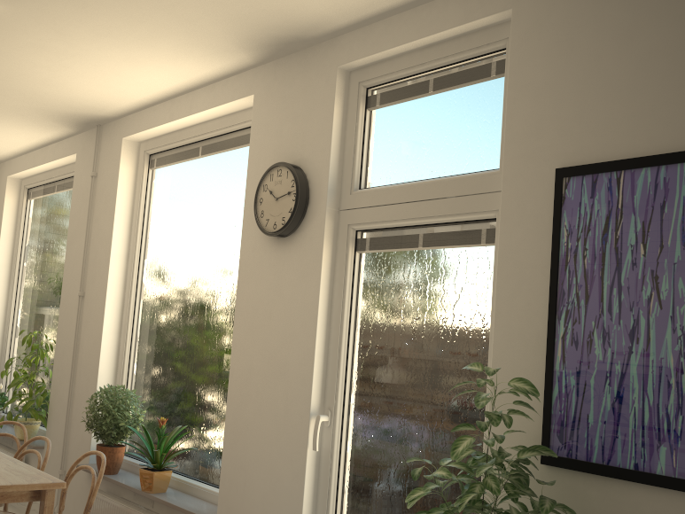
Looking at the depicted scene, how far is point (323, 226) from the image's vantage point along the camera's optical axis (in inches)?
144

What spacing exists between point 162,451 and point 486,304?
236cm

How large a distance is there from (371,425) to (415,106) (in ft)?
4.62

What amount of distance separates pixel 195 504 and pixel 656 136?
297cm

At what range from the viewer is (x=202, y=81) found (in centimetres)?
453

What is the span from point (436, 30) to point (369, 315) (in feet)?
4.09

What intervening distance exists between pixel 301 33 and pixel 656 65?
1743 mm

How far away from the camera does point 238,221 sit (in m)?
4.49

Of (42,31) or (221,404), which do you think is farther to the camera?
(221,404)

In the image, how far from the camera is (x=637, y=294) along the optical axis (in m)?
2.47

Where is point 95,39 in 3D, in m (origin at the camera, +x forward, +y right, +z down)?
(3.99, -1.27, -1.11)

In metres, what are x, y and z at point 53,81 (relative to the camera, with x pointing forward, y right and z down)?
(4.72, -1.76, -1.07)

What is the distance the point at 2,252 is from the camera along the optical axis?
23.1 feet

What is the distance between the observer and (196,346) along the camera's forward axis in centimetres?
465

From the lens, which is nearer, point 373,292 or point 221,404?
point 373,292

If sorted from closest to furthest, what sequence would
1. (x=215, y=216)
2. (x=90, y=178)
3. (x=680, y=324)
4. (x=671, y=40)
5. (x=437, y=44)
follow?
(x=680, y=324) < (x=671, y=40) < (x=437, y=44) < (x=215, y=216) < (x=90, y=178)

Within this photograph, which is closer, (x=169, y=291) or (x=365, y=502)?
(x=365, y=502)

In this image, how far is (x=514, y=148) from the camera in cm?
291

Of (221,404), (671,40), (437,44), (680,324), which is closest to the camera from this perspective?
(680,324)

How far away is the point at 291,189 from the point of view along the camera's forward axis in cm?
376

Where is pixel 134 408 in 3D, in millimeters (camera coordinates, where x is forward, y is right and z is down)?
(4960, -1335, 968)

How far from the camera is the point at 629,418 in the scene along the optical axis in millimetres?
2431

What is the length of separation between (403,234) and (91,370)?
2.84 m
